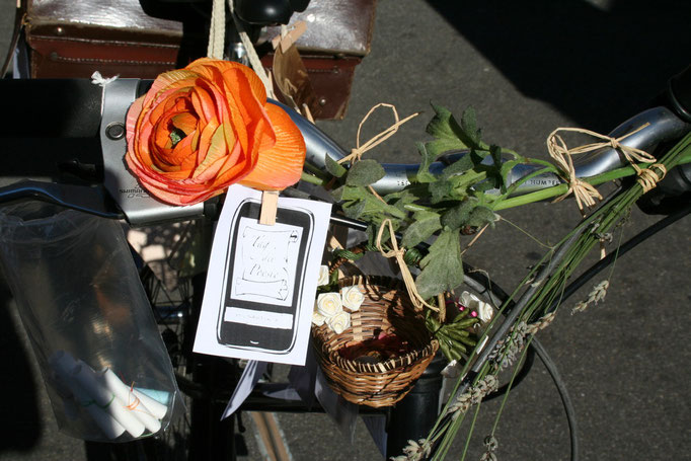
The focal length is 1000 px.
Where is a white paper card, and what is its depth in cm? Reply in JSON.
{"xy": [262, 279], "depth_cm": 72.9}
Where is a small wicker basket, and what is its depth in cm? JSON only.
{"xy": [368, 326], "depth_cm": 82.6}
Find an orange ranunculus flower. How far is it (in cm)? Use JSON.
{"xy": [211, 135], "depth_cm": 66.2}
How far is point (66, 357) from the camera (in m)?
0.787
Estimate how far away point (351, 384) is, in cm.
75.7
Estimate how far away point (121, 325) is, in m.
0.827
